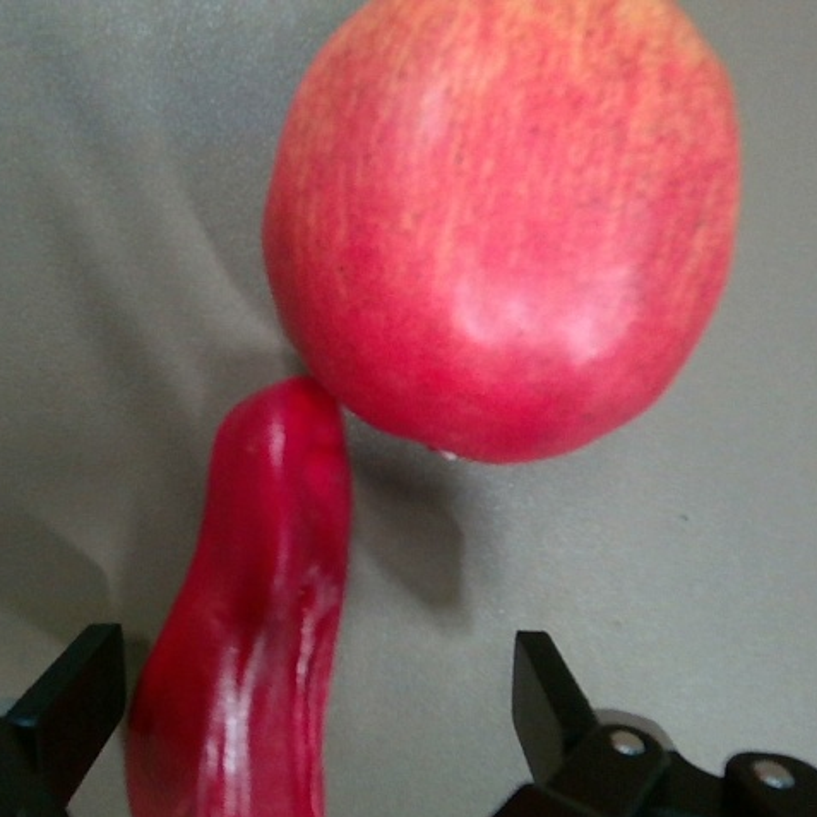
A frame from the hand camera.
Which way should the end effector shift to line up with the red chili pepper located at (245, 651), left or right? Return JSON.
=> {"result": "left"}
